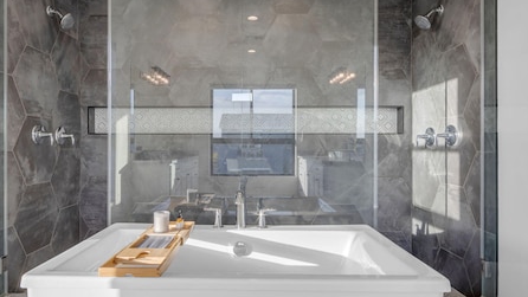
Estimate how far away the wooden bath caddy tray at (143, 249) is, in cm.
173.2
